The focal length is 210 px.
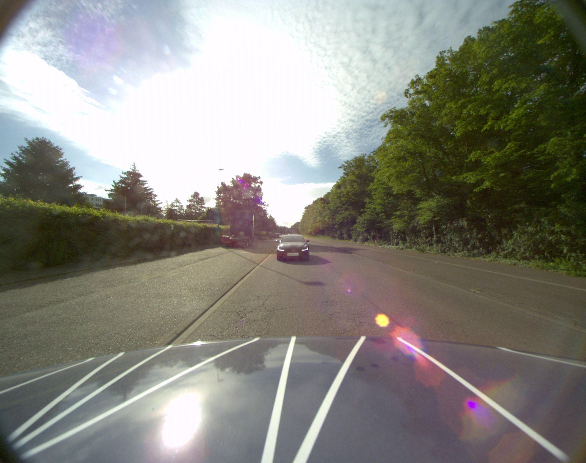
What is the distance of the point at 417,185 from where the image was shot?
49.5 ft

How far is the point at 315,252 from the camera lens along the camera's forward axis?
1748 cm

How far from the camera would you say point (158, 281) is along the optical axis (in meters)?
6.71

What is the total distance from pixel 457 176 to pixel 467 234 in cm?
348

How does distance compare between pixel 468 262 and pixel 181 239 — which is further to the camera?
pixel 181 239

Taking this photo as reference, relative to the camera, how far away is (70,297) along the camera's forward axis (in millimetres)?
4952

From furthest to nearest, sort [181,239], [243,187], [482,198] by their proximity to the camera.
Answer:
[243,187]
[181,239]
[482,198]

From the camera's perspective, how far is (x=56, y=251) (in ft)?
24.6

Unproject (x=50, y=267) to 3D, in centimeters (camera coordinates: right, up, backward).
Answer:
(-862, -118, -728)

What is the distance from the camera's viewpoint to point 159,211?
32987 millimetres

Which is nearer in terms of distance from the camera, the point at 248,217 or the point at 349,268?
the point at 349,268

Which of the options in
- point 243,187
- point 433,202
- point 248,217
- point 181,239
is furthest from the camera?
point 243,187

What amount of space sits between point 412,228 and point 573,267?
10.1m

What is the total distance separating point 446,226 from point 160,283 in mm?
15287

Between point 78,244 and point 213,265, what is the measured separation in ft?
17.4

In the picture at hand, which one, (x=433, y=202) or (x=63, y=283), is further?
(x=433, y=202)

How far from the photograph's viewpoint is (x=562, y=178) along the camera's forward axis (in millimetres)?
7782

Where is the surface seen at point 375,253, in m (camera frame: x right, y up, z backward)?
(6.53, -1.56, -16.57)

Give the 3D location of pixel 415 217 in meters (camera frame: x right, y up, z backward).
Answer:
(9.74, 1.27, -16.46)

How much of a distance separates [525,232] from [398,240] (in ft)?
34.7

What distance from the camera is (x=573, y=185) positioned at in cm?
709

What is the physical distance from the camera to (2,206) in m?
6.28

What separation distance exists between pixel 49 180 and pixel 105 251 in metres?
27.6
